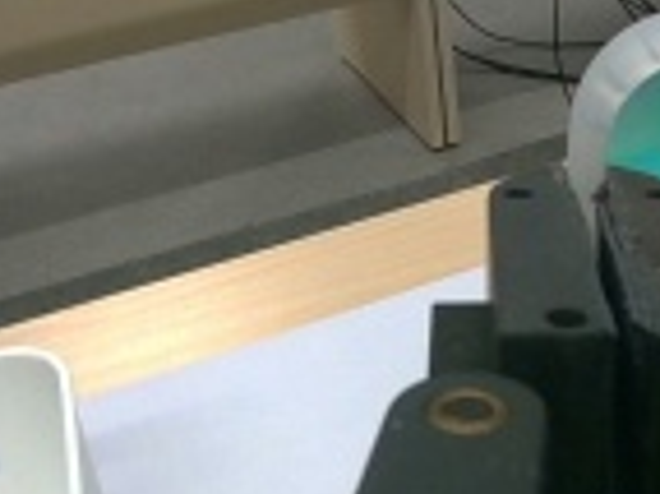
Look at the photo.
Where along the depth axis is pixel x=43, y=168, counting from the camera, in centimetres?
207.6 centimetres
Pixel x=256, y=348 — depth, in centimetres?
44.2 centimetres
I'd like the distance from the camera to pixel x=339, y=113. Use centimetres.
211.8 centimetres
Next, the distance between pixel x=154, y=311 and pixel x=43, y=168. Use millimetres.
1649 millimetres
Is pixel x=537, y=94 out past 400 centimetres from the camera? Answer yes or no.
No
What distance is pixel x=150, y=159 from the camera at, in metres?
2.053 metres
